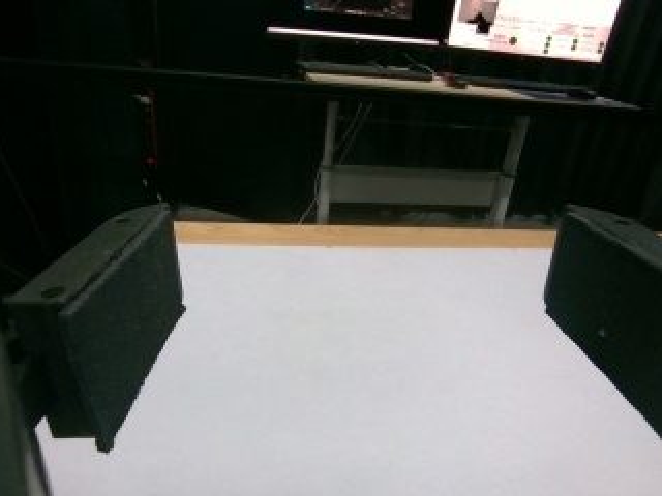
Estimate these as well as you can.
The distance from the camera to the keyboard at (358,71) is 145 centimetres.
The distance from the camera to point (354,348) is 30 centimetres.
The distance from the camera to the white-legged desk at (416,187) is 190 centimetres.
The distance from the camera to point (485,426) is 25 centimetres.
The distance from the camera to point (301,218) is 220 centimetres.
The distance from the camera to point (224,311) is 33 centimetres.
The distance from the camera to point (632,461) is 24 centimetres.
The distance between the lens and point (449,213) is 250 centimetres.
